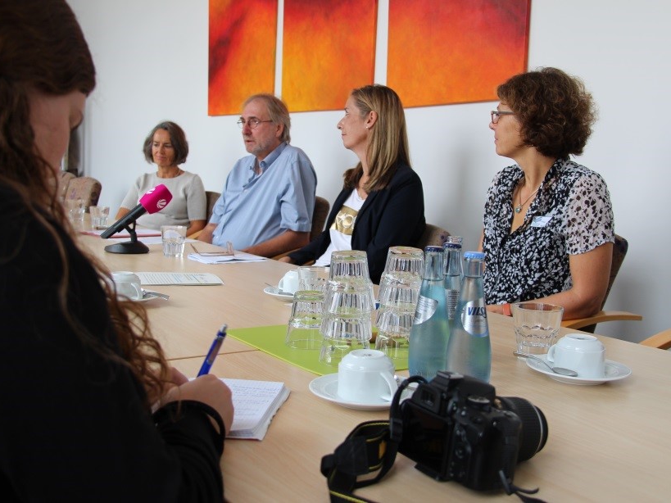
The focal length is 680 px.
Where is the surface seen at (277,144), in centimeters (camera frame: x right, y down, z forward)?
(-32, -59, 374)

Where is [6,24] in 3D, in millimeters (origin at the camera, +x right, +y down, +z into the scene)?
(-290, -199, 595)

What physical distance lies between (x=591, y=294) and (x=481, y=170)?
3.64ft

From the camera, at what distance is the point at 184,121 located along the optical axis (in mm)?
5295

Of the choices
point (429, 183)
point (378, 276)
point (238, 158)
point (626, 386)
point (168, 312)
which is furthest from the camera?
point (238, 158)

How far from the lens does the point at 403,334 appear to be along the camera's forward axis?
1315 mm

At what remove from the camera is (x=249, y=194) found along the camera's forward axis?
146 inches

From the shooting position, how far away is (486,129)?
3.01 metres

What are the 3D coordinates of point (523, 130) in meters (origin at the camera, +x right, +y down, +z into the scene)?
(0.63, -0.40, 2.27)

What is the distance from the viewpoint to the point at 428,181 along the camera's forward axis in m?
3.36

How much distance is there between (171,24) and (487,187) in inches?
134

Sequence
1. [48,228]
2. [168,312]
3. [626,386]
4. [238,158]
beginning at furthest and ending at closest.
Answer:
1. [238,158]
2. [168,312]
3. [626,386]
4. [48,228]

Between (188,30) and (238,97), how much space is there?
963 millimetres

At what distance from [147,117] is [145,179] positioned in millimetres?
1432

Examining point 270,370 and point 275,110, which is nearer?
point 270,370

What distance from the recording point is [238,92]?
459cm

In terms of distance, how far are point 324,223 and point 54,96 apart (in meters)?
2.96

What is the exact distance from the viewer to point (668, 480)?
827mm

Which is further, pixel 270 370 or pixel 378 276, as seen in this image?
pixel 378 276

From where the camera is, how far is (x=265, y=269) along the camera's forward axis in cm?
237

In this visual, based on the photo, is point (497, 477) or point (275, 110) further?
point (275, 110)

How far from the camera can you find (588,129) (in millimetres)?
2303

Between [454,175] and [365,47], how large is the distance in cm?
88
